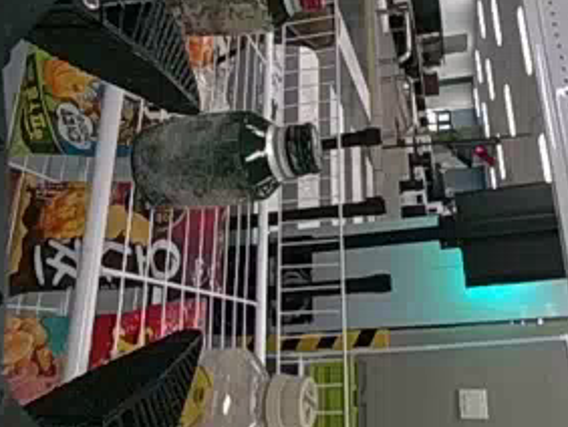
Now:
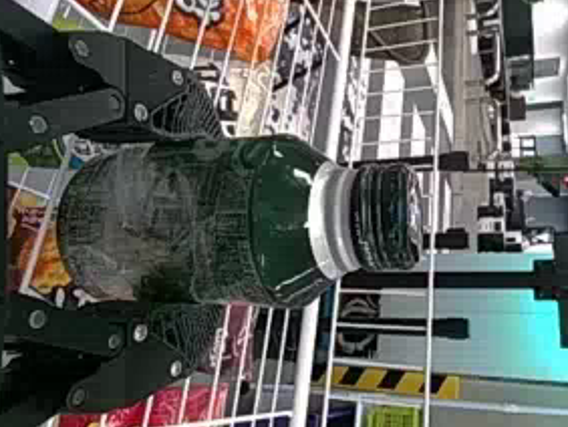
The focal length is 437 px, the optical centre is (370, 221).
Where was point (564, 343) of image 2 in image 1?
[468, 283]
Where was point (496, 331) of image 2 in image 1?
[417, 285]
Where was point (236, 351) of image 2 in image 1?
[209, 274]
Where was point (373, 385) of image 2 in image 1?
[312, 347]
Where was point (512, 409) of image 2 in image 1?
[430, 348]
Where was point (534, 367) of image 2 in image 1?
[452, 311]
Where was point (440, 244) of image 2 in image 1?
[362, 212]
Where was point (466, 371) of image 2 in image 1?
[393, 323]
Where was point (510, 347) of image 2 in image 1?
[430, 297]
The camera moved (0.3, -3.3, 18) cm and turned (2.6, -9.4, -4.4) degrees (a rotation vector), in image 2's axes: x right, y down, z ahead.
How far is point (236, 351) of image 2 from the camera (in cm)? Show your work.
Match in image 1: (209, 274)
Lens distortion: small
Without the rotation = (209, 274) rotated by (-2.6, 9.4, 4.4) degrees = (282, 282)
Parallax in y = 282 − 351 = -69 px
Pixels from centre = 282 − 221 = 61 px
Depth = (focal length × move down − pixels from centre × move ahead) / parallax = (437 × (-3.3) − 61 × 18) / (-69) = (-1442.1 − 1098) / (-69) = -2540.1 / (-69) = 36.8 cm
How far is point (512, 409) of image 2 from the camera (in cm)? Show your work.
Match in image 1: (430, 348)
Lens distortion: small
Without the rotation = (430, 348) rotated by (-2.6, 9.4, 4.4) degrees = (495, 382)
Parallax in y = 382 − 409 = -27 px
Pixels from centre = 382 − 221 = 161 px
Depth = (focal length × move down − pixels from centre × move ahead) / parallax = (437 × (-3.3) − 161 × 18) / (-27) = (-1442.1 − 2898) / (-27) = -4340.1 / (-27) = 160.7 cm
